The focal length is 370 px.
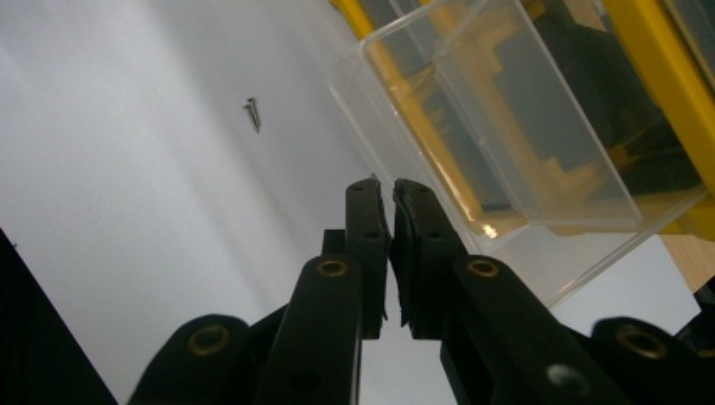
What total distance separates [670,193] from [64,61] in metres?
0.402

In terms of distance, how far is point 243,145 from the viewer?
1.011 ft

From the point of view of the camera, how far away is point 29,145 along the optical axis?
27.6 centimetres

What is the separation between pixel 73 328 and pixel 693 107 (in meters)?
0.387

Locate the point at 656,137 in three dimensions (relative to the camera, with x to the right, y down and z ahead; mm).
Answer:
(185, -41, 223)

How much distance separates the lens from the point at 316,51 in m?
0.325

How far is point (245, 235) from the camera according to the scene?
11.98 inches

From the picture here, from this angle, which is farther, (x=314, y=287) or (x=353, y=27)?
(x=353, y=27)

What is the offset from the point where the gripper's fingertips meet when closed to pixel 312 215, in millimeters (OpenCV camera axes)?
(-46, 2, 204)

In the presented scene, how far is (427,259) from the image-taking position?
0.081 meters

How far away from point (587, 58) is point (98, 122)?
0.359 meters

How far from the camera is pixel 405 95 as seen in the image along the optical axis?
0.310 m

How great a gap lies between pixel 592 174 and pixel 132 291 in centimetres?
31.6

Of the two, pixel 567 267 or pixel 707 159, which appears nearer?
pixel 707 159

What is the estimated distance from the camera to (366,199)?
104mm

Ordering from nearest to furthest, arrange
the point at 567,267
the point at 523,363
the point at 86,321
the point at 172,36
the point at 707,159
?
the point at 523,363
the point at 707,159
the point at 86,321
the point at 172,36
the point at 567,267

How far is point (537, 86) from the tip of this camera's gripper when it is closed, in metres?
0.107

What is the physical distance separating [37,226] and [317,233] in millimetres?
211

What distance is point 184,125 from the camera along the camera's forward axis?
0.300m

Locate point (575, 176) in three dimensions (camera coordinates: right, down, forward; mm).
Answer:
(103, -13, 171)

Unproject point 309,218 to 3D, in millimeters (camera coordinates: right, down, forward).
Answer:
(-40, 13, 316)

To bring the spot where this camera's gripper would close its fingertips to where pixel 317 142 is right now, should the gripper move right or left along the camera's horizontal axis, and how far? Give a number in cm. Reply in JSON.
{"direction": "left", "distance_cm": 4.2}

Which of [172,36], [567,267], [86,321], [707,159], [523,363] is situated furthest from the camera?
[567,267]

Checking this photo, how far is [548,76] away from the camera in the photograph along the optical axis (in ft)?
0.492

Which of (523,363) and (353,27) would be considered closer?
(523,363)

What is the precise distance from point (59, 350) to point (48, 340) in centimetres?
1.2

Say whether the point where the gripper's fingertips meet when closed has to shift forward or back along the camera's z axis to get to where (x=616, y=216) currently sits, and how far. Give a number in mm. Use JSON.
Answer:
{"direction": "forward", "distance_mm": 46}
